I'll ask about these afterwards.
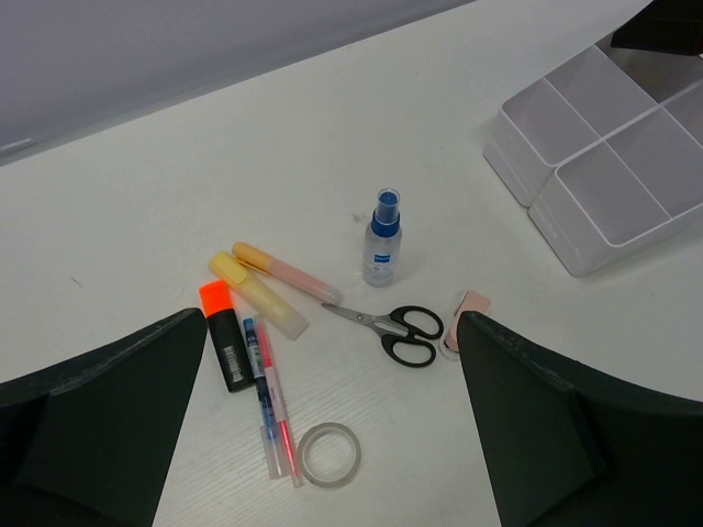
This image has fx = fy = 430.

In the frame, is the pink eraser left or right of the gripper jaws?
right

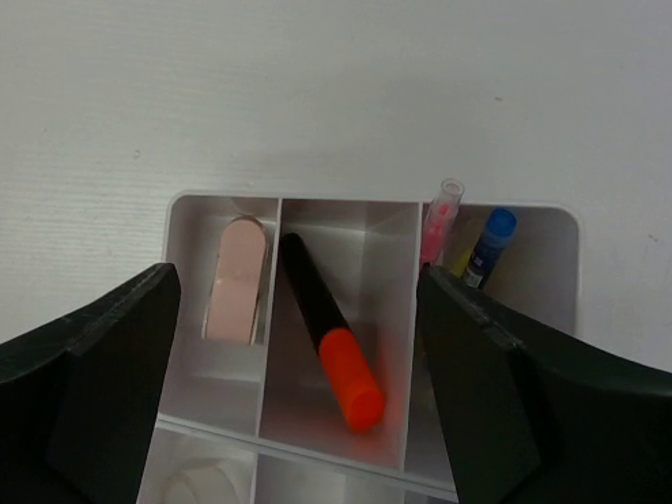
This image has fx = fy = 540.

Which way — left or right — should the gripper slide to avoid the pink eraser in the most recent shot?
right

